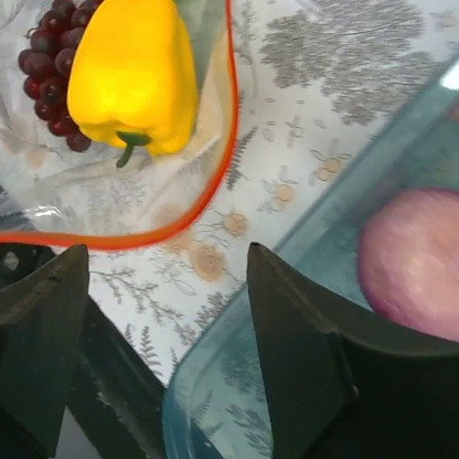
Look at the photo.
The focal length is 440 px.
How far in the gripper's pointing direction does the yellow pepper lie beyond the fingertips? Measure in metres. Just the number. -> 0.117
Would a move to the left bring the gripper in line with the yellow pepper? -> Yes.
